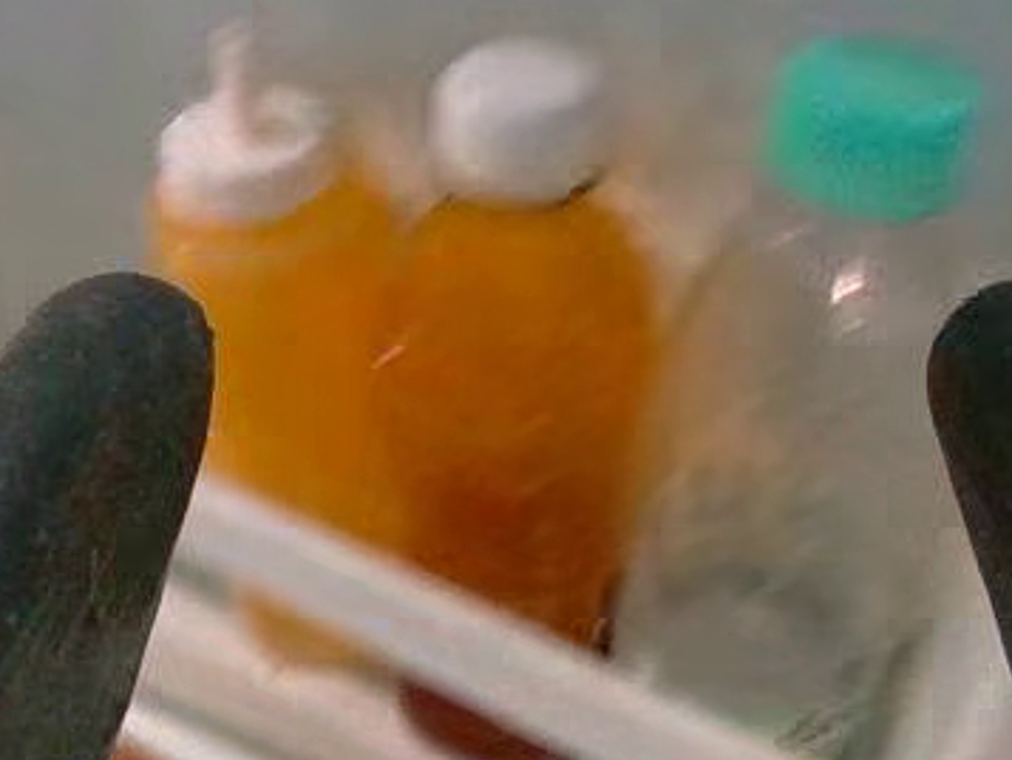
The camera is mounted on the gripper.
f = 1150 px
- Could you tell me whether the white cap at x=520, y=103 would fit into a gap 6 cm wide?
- yes
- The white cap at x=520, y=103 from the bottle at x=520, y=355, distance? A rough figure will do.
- 5 cm
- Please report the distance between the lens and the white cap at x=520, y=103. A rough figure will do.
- 19 cm
